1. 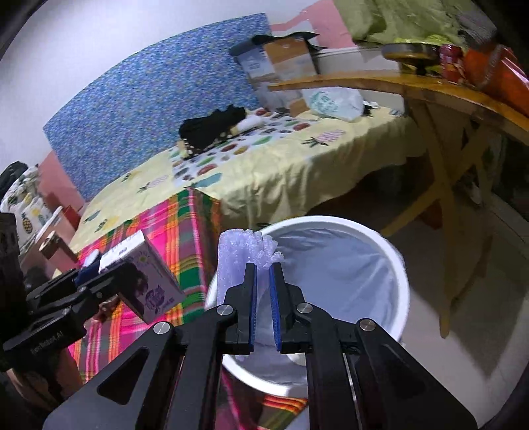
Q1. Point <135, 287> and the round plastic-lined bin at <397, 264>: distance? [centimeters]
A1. Approximately 26.2 centimetres.

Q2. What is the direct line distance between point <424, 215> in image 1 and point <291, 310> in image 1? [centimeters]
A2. Approximately 101.1 centimetres.

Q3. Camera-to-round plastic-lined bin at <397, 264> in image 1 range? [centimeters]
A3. Approximately 18.8 centimetres.

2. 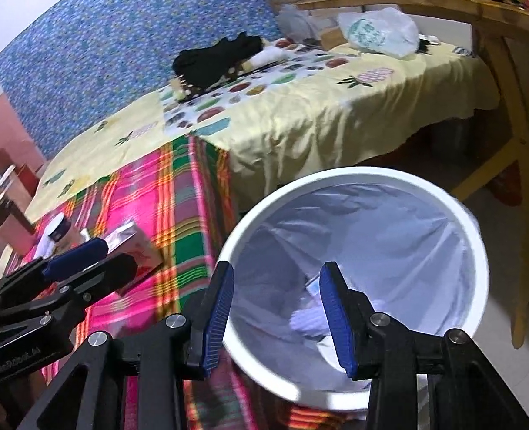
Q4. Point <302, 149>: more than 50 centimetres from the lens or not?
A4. Yes.

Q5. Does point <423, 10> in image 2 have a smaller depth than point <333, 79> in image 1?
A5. No.

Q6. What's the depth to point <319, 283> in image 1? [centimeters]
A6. Approximately 32.1 centimetres.

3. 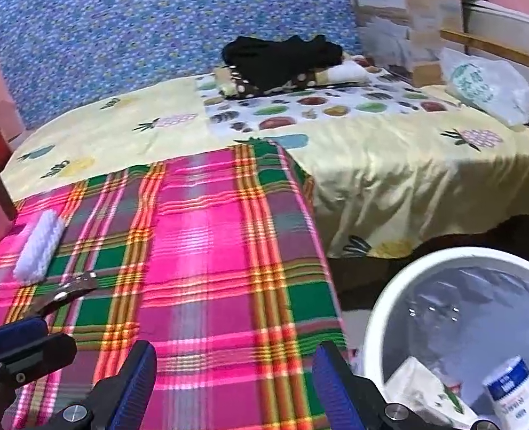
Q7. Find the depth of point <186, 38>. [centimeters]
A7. Approximately 123.2 centimetres.

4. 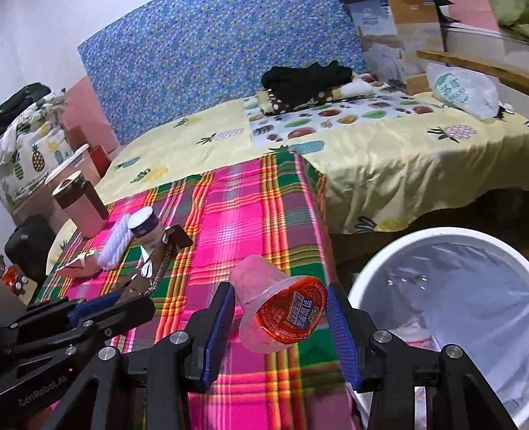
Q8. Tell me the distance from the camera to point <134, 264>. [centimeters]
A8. Approximately 34.6 centimetres.

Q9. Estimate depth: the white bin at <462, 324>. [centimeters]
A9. Approximately 22.7 centimetres.

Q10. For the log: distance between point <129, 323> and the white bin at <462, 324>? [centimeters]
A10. Approximately 36.3 centimetres.

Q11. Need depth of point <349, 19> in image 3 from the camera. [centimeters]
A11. Approximately 127.0 centimetres.

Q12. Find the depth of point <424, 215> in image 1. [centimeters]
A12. Approximately 73.1 centimetres.

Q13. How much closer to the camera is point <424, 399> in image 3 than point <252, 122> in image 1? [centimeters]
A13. 86.3 centimetres.

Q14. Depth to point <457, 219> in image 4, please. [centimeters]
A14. Approximately 66.6 centimetres.

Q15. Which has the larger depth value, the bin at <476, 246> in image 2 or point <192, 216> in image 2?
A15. Point <192, 216> in image 2.

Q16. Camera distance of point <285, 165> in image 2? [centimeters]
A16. Approximately 64.1 centimetres.

